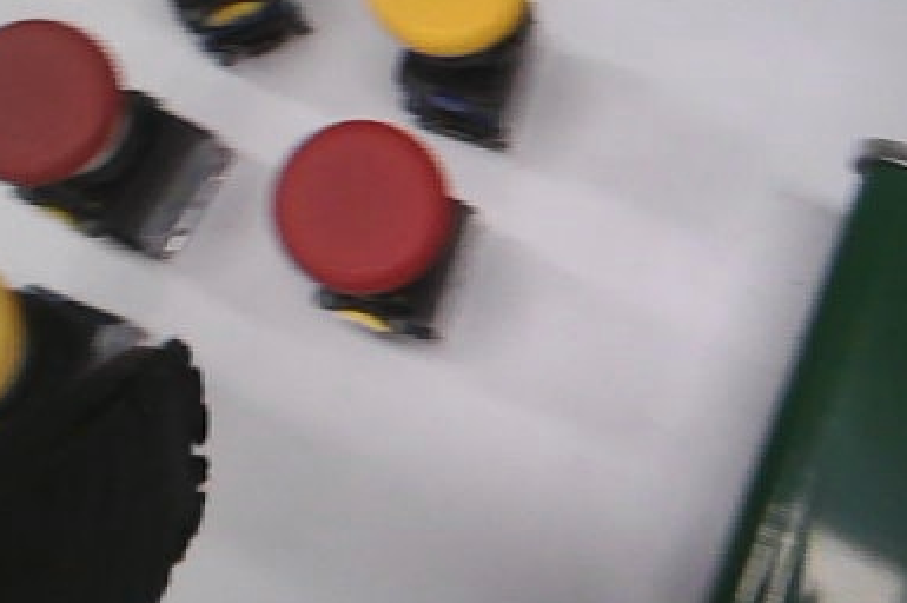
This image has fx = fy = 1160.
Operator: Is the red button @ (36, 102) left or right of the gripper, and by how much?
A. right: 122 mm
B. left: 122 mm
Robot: B. left: 122 mm
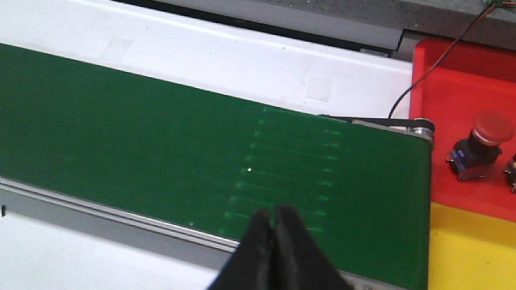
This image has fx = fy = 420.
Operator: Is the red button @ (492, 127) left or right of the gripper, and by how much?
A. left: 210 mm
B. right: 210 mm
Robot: B. right: 210 mm
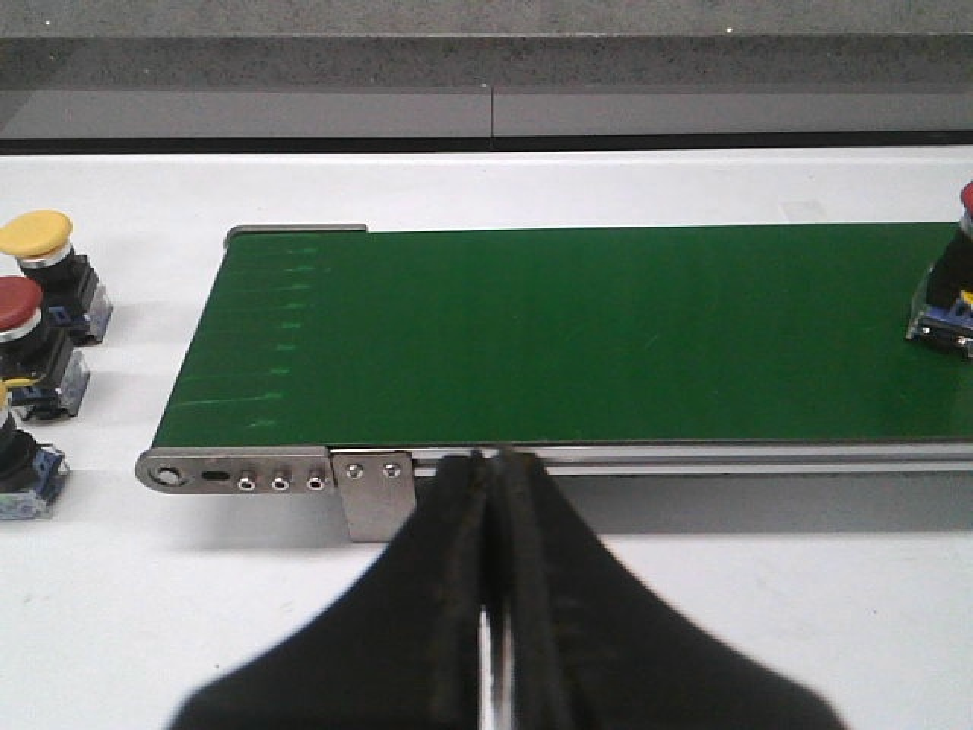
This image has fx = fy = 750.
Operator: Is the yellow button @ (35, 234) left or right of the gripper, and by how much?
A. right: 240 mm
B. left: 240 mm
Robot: B. left: 240 mm
